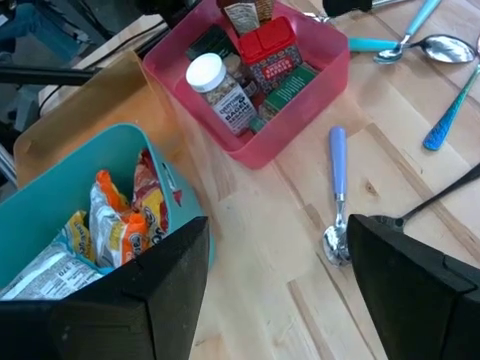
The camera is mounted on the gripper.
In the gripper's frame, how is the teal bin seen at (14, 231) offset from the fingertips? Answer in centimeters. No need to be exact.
Using the gripper's own axes, the move from the fingertips to the teal bin seen at (14, 231) is 31 centimeters to the left, 15 centimeters down and 26 centimeters forward.
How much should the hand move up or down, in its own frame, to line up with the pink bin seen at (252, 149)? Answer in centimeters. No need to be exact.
For the arm to point straight at the pink bin seen at (252, 149), its up/down shift in the gripper's own frame is 4 centimeters down.
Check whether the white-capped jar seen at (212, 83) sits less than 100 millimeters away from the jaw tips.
no
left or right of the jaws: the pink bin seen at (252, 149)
For the pink bin seen at (252, 149), it's left.
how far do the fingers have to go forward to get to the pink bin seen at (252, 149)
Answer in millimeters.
The pink bin seen at (252, 149) is 253 millimeters ahead.
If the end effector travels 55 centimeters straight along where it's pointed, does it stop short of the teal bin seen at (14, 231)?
no
